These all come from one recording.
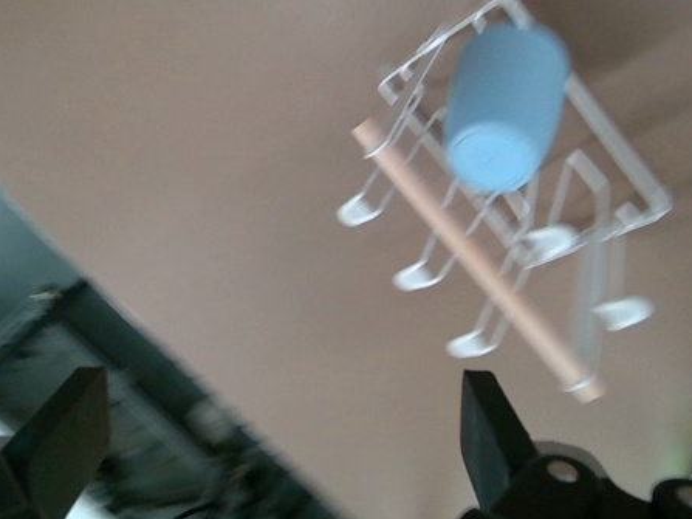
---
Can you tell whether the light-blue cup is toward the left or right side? Right
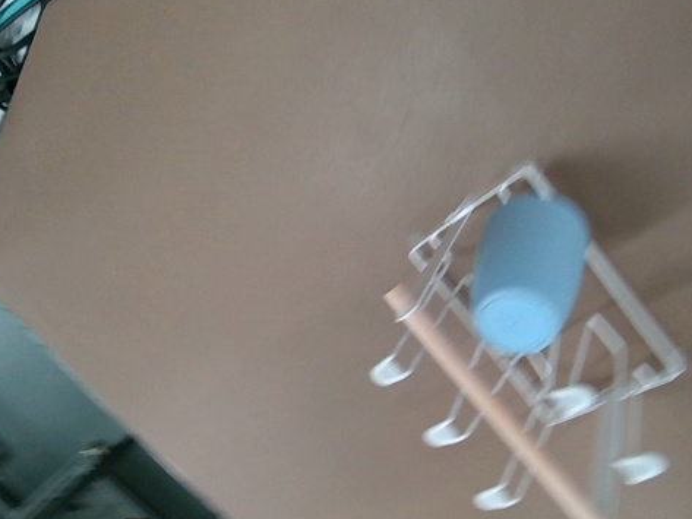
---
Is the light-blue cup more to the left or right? Right
